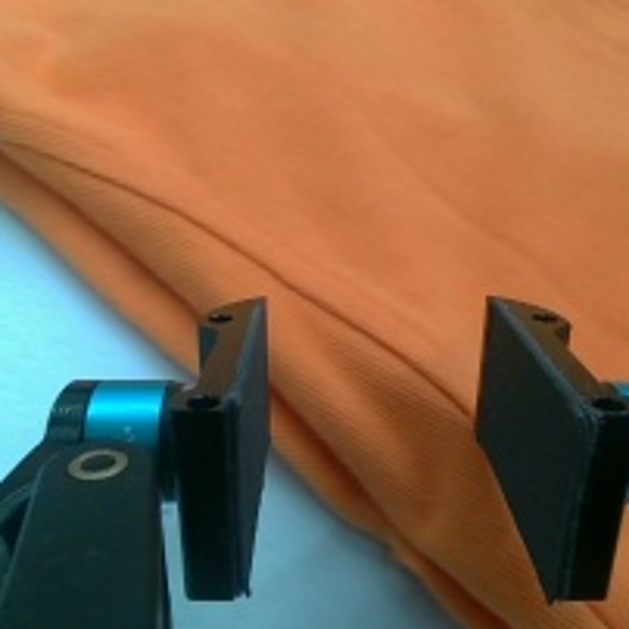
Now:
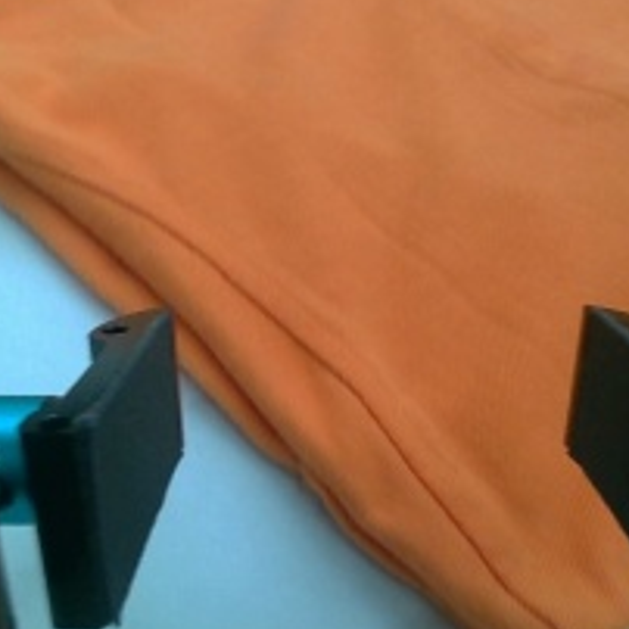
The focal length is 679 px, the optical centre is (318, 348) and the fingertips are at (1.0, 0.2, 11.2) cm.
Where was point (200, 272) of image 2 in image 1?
[248, 276]
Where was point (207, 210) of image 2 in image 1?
[248, 199]
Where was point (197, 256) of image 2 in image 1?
[242, 258]
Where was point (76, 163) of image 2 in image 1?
[85, 149]
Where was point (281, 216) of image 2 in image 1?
[340, 202]
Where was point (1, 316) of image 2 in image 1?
[8, 346]
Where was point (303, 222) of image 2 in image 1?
[367, 208]
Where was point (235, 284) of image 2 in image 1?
[294, 289]
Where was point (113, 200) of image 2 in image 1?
[133, 194]
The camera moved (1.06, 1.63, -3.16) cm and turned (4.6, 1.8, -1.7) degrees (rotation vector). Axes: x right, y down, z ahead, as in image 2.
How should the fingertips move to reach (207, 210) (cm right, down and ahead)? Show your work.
Same point in image 1: (248, 199)
Lens distortion: small
Without the rotation = (248, 199) rotated by (-4.6, -1.8, 1.7) degrees = (231, 253)
Parallax in y = 253 − 210 = 43 px
Pixels from centre = 253 − 348 = -95 px
Depth = (focal length × move down − pixels from centre × move ahead) ÷ parallax = (679 × 1.63 − (-95) × (-3.16)) ÷ 43 = (1106.77 − 300.2) ÷ 43 = 806.57 ÷ 43 = 18.8 cm
Right of the camera = (x − centre x) × depth ÷ focal length = (207 − 318) × 18.8 ÷ 679 = -3.1 cm
Down from the camera = (y − centre y) × depth ÷ focal length = (210 − 348) × 18.8 ÷ 679 = -3.8 cm
Offset = (right, down, depth) − fingertips = (-3.1, -3.8, 18.8) − (1.0, 0.2, 11.2) = (-4.1, -4.0, 7.6) cm
Is that point where the fingertips would close? no
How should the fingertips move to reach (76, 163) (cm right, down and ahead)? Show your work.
Same point in image 1: (85, 149)
Lens distortion: small
Without the rotation = (85, 149) rotated by (-4.6, -1.8, 1.7) degrees = (71, 198)
Parallax in y = 198 − 163 = 35 px
Pixels from centre = 198 − 348 = -150 px
Depth = (focal length × move down − pixels from centre × move ahead) ÷ parallax = (679 × 1.63 − (-150) × (-3.16)) ÷ 35 = (1106.77 − 474) ÷ 35 = 632.77 ÷ 35 = 18.1 cm
Right of the camera = (x − centre x) × depth ÷ focal length = (76 − 318) × 18.1 ÷ 679 = -6.5 cm
Down from the camera = (y − centre y) × depth ÷ focal length = (163 − 348) × 18.1 ÷ 679 = -4.9 cm
Offset = (right, down, depth) − fingertips = (-6.5, -4.9, 18.1) − (1.0, 0.2, 11.2) = (-7.5, -5.1, 6.9) cm
Is that point where the fingertips would close? no
